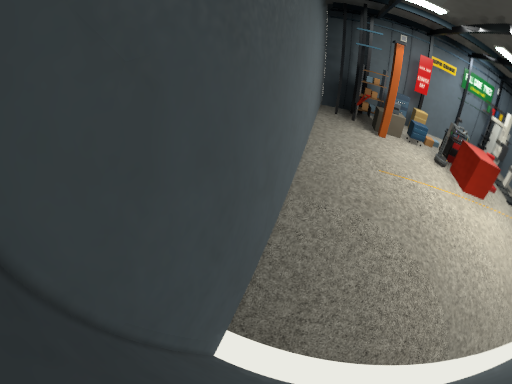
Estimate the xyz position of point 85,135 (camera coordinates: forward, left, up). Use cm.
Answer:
(25.4, 32.3, 10.7)

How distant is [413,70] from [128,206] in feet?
27.904

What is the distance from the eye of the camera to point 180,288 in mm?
683

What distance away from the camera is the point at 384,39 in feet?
13.707

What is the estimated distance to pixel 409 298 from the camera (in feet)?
4.910

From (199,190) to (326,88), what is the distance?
24.644ft

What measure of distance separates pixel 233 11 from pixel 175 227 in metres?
0.861

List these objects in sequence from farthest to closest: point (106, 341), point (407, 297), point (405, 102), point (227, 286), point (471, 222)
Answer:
1. point (405, 102)
2. point (471, 222)
3. point (407, 297)
4. point (227, 286)
5. point (106, 341)

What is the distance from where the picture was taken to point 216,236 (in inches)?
36.13

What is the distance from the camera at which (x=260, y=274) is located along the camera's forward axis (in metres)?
1.958

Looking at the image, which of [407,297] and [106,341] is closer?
[106,341]

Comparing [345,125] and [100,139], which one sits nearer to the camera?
[100,139]

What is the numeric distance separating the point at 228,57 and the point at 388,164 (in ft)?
13.953

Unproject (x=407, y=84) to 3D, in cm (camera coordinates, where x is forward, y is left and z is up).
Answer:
(480.7, -563.0, 399.5)

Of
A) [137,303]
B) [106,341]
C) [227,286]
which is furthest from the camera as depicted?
[227,286]

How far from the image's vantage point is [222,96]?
0.674m

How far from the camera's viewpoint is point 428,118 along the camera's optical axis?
5.102m

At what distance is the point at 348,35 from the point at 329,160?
5324 mm

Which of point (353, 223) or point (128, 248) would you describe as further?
point (353, 223)

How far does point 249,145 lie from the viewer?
3.458 feet

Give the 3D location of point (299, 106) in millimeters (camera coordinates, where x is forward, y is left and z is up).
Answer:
(2334, -574, 1129)

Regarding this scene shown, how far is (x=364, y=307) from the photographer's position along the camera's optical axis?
155.0 cm

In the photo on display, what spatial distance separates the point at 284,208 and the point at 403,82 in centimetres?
696.9
